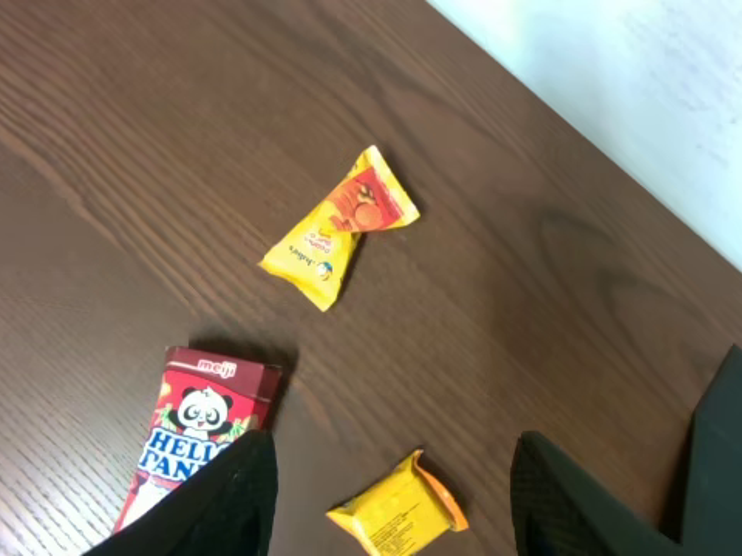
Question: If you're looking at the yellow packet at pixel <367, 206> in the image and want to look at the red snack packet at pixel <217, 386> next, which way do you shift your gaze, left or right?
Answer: left

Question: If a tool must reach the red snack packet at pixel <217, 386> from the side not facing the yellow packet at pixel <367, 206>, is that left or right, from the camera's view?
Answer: left

